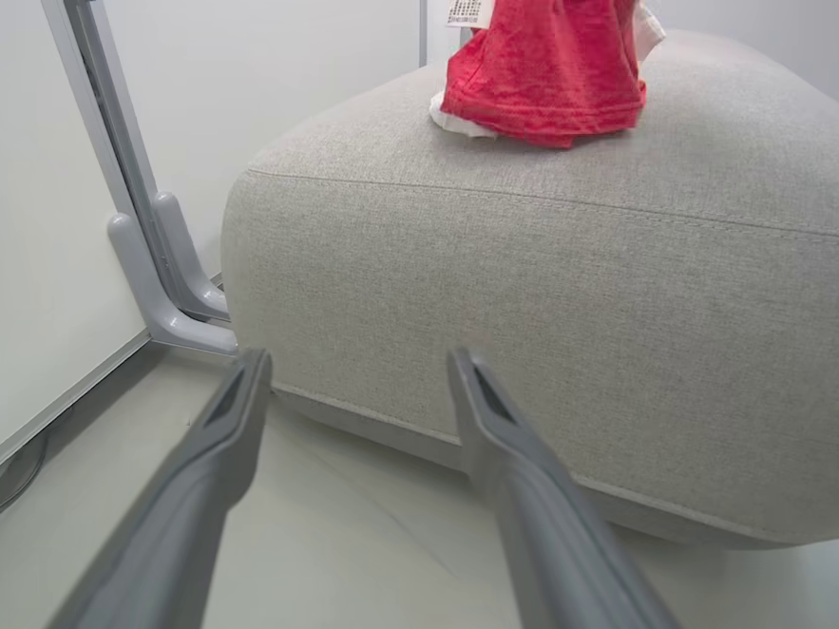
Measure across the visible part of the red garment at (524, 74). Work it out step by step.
Physical span ≈ 12.1 cm
Opposite edges: (448, 74), (638, 74)
Span in pixels = 638 - 448 = 190 px
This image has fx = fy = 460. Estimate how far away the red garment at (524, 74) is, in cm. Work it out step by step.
Distance = focal length · physical span / span in pixels = 460 · 12.1 / 190 = 29.3 cm
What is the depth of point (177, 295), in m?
0.695
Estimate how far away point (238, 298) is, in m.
0.448
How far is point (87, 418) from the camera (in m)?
0.625
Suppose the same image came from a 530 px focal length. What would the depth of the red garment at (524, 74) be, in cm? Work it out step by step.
Distance = focal length · physical span / span in pixels = 530 · 12.1 / 190 = 33.8 cm
